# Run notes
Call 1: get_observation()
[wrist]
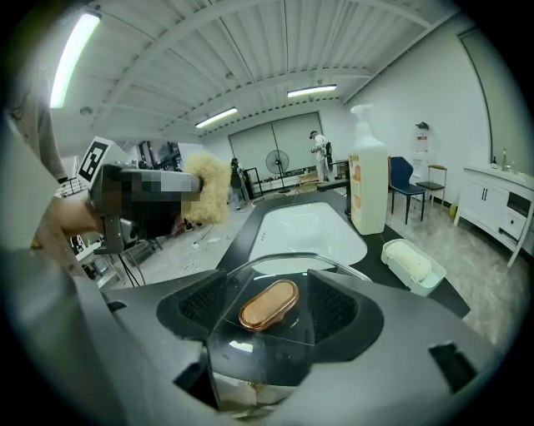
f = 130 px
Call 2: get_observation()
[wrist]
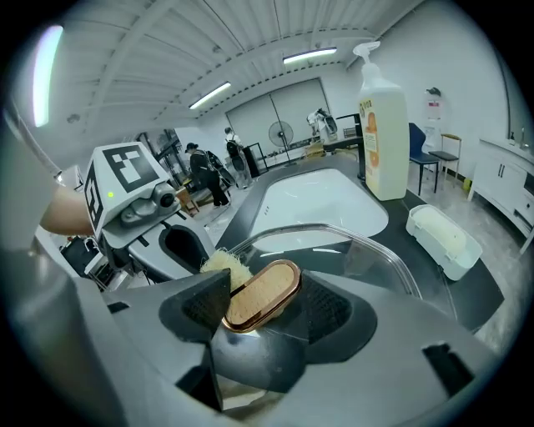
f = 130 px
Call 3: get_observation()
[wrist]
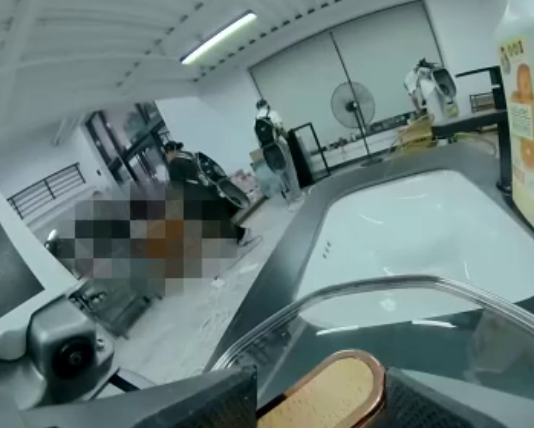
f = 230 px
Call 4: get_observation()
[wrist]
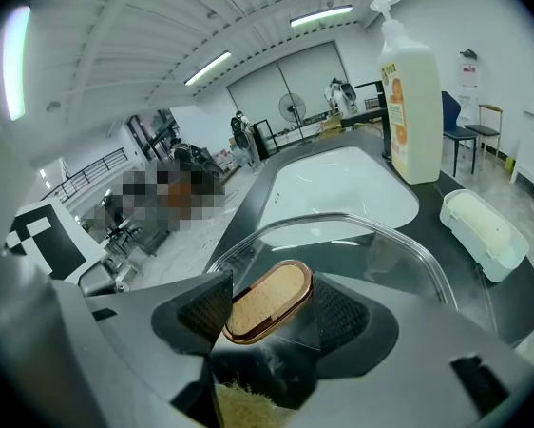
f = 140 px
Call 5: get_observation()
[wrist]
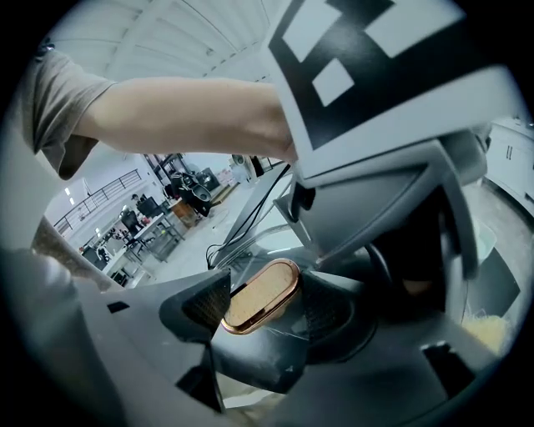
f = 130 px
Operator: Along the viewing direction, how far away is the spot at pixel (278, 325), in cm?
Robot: Around 11.4 centimetres.
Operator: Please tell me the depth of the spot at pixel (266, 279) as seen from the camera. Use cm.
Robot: 9.5 centimetres or so.
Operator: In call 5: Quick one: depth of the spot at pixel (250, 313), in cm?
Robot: Depth: 7.6 centimetres.
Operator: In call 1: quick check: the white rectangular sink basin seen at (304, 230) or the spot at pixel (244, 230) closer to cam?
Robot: Looks like the white rectangular sink basin seen at (304, 230).
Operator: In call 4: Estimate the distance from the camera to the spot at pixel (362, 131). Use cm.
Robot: The depth is 50.5 centimetres.
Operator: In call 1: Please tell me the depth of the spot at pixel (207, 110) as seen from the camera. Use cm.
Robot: Approximately 263.1 centimetres.
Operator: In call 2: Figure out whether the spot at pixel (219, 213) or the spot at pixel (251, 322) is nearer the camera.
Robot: The closer one is the spot at pixel (251, 322).
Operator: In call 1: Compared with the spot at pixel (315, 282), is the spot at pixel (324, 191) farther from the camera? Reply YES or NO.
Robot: YES.
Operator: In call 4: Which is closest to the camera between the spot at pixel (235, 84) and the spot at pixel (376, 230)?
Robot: The nearer one is the spot at pixel (376, 230).
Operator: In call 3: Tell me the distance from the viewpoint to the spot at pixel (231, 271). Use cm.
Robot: It's 251.7 centimetres away.
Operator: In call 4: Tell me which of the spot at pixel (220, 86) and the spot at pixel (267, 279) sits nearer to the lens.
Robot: The spot at pixel (267, 279) is nearer the lens.
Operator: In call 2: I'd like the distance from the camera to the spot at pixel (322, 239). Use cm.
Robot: Somewhere near 19.8 centimetres.
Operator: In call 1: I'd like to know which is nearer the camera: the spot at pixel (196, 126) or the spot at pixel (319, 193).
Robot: It's the spot at pixel (319, 193).
